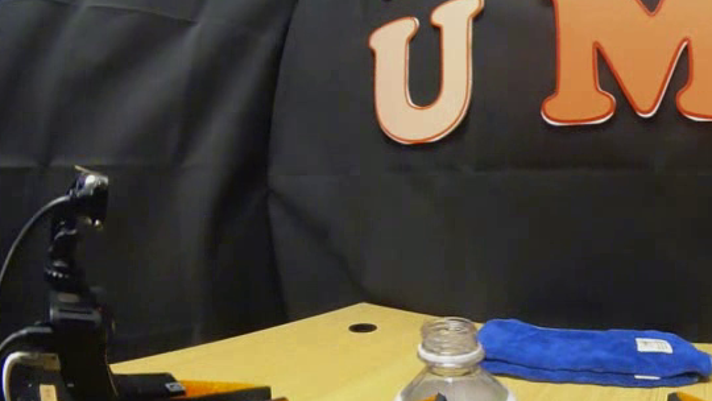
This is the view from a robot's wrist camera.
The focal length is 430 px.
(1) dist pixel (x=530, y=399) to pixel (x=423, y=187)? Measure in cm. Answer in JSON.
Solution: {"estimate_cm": 44.1}
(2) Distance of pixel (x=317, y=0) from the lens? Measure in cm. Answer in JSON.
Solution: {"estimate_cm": 108.4}
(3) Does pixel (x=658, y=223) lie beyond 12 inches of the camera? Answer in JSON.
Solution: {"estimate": true}
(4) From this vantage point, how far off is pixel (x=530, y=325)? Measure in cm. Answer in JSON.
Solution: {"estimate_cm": 60.0}
